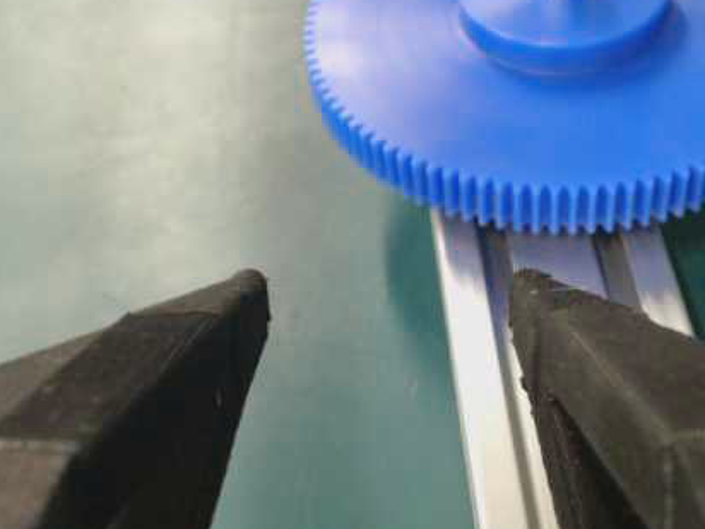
the spot at pixel (622, 451)/the spot at pixel (373, 360) closer to camera: The spot at pixel (622, 451).
the spot at pixel (604, 127) camera depth: 290 mm.
depth of the spot at pixel (120, 483): 99 mm.
the spot at pixel (64, 161) depth estimate: 387 mm.
nearer item, the spot at pixel (387, 475) vs the spot at pixel (156, 168): The spot at pixel (387, 475).
